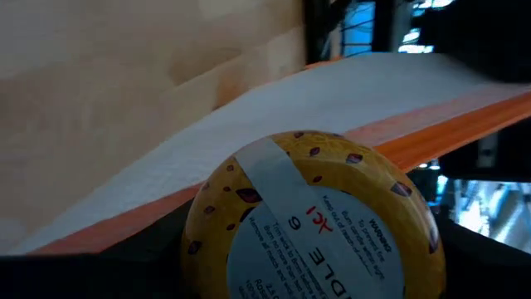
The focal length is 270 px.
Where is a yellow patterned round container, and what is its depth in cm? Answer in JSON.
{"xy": [247, 261], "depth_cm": 6.5}
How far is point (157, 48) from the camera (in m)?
0.206
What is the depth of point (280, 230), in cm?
6.6
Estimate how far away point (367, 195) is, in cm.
6.5
